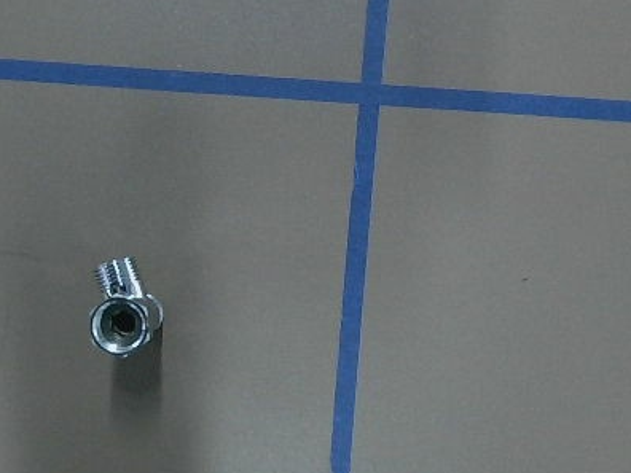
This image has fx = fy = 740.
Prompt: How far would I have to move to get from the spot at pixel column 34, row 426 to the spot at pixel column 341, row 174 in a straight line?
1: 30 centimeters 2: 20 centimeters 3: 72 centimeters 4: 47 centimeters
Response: 2

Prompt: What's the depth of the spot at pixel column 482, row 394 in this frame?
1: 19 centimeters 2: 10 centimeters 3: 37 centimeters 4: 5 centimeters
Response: 3

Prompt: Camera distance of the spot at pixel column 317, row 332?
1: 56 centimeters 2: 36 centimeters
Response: 2

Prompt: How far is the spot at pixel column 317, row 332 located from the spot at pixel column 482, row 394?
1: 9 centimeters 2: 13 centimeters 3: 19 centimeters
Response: 1

